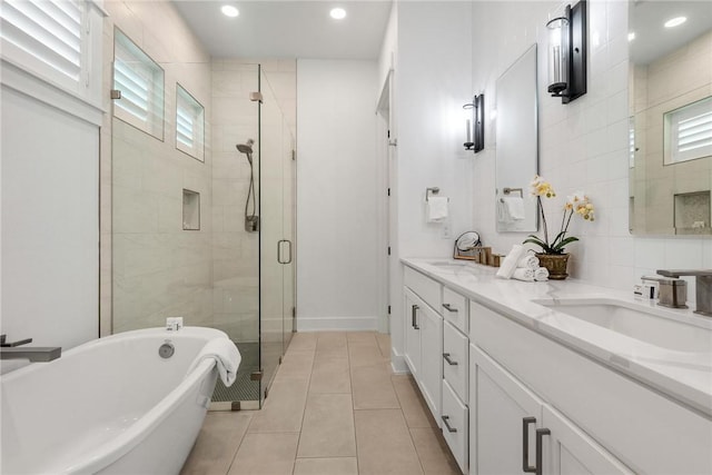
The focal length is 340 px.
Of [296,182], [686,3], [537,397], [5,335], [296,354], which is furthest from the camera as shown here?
[296,182]

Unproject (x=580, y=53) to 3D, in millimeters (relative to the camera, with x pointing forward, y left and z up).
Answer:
(1511, -987, 808)

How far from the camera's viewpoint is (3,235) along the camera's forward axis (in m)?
1.42

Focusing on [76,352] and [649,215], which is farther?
[76,352]

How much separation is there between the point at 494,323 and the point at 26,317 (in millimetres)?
1950

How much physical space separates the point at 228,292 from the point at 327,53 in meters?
2.73

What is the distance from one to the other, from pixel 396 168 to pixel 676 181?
181cm

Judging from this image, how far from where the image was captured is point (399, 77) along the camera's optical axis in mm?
2668

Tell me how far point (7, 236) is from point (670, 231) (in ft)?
8.17

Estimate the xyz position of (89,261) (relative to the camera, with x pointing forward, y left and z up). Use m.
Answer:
(1.91, 1.49, -0.14)

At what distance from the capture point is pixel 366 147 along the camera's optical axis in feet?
12.4

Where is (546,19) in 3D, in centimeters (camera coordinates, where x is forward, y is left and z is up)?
(179, -100, 114)

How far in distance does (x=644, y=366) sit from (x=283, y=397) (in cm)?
216

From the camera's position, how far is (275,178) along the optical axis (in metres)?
2.88

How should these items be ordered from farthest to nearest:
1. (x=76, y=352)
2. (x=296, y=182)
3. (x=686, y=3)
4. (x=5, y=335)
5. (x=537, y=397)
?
1. (x=296, y=182)
2. (x=76, y=352)
3. (x=5, y=335)
4. (x=686, y=3)
5. (x=537, y=397)

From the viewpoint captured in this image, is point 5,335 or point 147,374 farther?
point 147,374

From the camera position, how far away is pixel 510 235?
7.16 ft

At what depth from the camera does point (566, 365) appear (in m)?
0.74

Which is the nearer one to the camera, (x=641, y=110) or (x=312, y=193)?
(x=641, y=110)

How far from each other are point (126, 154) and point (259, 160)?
0.81 m

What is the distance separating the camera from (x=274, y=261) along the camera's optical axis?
2.82 m

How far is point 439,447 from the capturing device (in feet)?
5.72

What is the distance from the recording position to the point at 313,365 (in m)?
2.83
